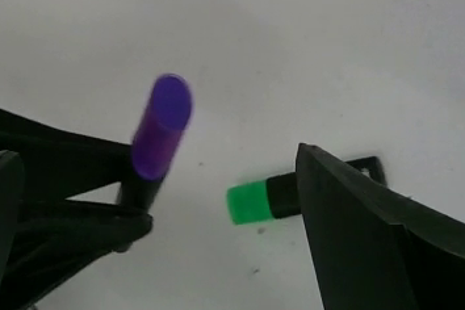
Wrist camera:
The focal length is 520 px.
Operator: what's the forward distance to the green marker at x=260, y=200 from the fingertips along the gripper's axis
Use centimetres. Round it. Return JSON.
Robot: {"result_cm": 8}
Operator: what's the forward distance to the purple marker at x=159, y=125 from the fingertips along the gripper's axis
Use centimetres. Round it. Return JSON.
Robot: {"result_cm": 2}
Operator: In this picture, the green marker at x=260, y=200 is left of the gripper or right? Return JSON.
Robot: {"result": "right"}
